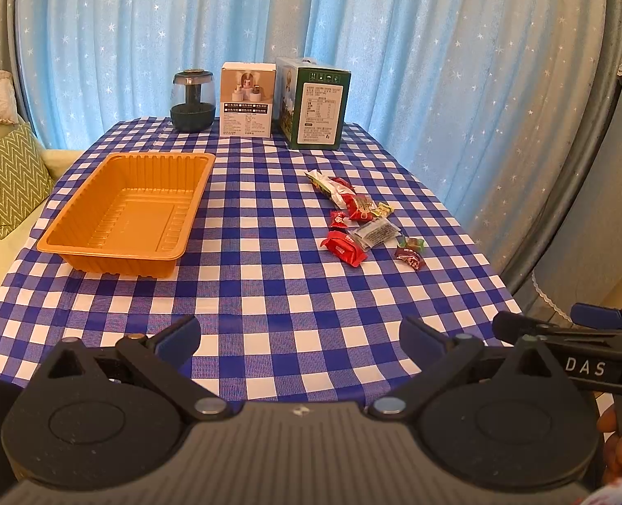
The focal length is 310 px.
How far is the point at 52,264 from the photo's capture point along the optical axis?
12.93 inches

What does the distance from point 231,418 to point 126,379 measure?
0.04 metres

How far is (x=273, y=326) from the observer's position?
33.7cm

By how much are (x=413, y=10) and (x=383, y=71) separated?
0.842 ft

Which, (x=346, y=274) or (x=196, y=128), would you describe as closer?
(x=346, y=274)

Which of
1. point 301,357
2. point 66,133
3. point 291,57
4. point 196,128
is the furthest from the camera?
point 66,133

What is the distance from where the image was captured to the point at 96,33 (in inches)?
27.46

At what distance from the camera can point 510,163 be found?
103.4 cm

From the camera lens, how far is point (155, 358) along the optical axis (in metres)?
0.08

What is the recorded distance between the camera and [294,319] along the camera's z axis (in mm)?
348

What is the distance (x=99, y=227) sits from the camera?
0.40 metres

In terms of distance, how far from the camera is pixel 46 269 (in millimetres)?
319

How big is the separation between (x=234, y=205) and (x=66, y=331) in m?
0.33

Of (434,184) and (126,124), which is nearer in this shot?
(126,124)

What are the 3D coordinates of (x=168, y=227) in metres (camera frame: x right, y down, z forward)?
(-0.218, -0.037, 0.431)

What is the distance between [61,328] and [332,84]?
678 millimetres

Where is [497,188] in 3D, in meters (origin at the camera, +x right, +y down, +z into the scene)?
(0.813, -0.270, 1.126)
